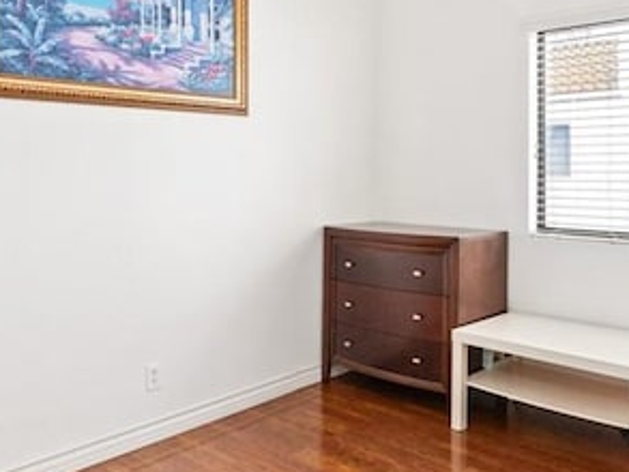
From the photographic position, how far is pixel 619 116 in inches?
114

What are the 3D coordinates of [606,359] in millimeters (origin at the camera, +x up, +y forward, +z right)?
(-492, 2433, 1164)

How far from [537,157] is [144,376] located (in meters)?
2.18

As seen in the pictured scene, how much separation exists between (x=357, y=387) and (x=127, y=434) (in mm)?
1227

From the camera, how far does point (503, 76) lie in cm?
327

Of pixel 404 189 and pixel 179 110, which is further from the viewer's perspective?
pixel 404 189

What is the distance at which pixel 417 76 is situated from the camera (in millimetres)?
3695

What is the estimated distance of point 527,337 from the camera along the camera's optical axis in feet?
9.14

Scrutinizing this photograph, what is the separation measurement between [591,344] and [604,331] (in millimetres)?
236

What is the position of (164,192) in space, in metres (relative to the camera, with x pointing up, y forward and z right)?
(0.21, 3.03, -0.66)

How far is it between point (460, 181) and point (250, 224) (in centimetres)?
118

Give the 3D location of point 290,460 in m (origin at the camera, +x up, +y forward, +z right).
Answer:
(-0.93, 2.81, -0.08)

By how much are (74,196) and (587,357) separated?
7.14 feet

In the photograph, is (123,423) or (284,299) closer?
(123,423)

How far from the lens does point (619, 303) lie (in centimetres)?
286

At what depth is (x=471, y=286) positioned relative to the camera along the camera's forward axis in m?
3.11

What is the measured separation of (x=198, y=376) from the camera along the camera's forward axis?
3.23 metres

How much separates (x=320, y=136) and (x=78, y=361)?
167cm

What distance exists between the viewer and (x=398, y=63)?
380cm

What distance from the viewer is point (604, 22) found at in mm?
2847

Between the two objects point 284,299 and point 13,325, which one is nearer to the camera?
point 13,325
